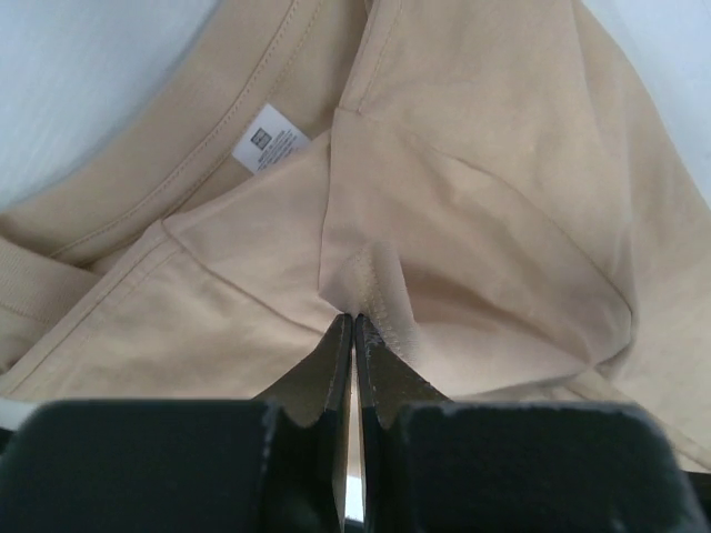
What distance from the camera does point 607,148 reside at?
202 millimetres

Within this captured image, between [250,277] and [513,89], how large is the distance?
13.3cm

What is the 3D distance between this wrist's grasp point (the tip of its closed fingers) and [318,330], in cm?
5.3

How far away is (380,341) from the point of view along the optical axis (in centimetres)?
11.4

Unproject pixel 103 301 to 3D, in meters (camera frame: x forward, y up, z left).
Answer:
(0.153, -0.009, 0.087)

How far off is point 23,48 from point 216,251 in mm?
86

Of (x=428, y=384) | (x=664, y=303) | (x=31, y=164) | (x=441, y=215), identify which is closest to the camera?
(x=428, y=384)

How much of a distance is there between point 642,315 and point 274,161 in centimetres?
25.0

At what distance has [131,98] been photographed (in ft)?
0.488

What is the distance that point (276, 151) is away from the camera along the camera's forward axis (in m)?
0.164

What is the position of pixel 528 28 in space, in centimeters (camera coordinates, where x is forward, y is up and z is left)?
(16.5, 9.7, -7.0)

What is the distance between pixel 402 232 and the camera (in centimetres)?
19.1

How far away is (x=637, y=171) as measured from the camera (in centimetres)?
22.0

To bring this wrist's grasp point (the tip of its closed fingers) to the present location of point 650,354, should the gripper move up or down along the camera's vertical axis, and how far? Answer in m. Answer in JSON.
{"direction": "down", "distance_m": 0.037}

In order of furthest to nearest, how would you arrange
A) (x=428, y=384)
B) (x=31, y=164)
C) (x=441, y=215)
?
(x=441, y=215) → (x=31, y=164) → (x=428, y=384)

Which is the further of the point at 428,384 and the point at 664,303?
the point at 664,303

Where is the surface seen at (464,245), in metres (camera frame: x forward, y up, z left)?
(0.205, 0.014, -0.055)

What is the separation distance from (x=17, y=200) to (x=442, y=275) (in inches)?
6.84

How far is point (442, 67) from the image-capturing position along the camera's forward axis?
0.538 feet

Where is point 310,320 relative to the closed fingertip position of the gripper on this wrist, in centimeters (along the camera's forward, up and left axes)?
(4.7, -0.3, 1.6)

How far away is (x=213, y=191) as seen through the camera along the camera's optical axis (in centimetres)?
16.3

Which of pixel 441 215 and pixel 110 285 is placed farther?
pixel 441 215

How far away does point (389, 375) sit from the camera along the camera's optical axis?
0.294 ft

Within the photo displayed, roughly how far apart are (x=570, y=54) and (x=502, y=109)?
0.035 meters

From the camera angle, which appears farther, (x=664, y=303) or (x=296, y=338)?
(x=664, y=303)

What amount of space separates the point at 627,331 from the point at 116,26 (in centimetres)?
30.7

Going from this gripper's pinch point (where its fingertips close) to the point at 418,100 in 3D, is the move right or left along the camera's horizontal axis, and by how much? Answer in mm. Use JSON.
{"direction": "right", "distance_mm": 29}
